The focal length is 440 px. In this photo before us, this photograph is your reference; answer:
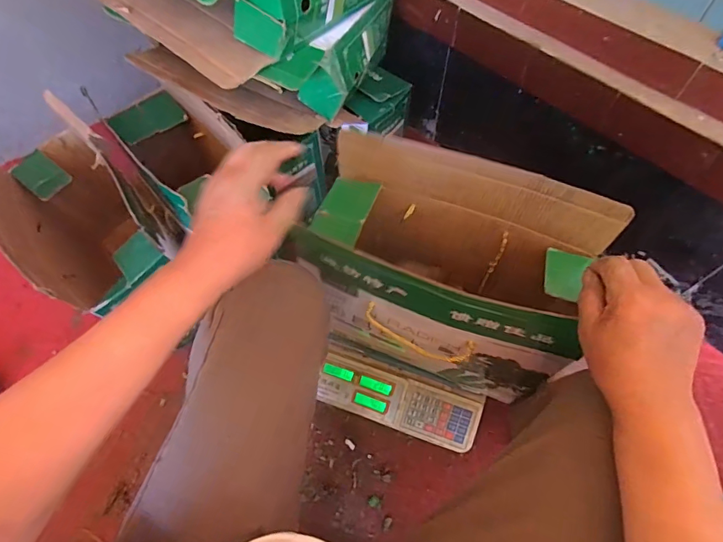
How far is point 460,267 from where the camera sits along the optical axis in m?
0.668

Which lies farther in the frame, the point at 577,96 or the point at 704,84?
the point at 577,96

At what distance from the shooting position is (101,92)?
108.2cm

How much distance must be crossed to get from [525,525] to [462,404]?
0.398m

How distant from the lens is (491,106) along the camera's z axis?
89.8 centimetres

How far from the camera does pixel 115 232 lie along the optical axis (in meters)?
0.885

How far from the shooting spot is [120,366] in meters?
0.282

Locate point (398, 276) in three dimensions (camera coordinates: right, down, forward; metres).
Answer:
(0.040, 0.007, 0.483)

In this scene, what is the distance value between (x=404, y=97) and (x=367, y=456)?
0.650 m

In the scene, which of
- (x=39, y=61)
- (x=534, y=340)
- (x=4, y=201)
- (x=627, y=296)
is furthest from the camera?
(x=39, y=61)

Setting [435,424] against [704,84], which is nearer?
[704,84]

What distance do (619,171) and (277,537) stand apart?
29.69 inches

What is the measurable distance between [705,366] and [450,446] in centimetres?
51.1

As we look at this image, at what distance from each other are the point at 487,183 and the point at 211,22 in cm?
45.9

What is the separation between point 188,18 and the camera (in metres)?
0.631

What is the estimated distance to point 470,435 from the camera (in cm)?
74.4

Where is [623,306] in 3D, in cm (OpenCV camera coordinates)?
(18.9, 2.6, 32.4)

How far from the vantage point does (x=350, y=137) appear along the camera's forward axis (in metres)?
0.553

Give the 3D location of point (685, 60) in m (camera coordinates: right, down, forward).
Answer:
(0.412, -0.268, 0.576)

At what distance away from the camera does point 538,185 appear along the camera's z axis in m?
0.501

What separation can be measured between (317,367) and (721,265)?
2.173 feet

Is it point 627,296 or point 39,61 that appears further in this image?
point 39,61

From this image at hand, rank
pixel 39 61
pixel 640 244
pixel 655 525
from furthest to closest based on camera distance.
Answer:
pixel 39 61 → pixel 640 244 → pixel 655 525
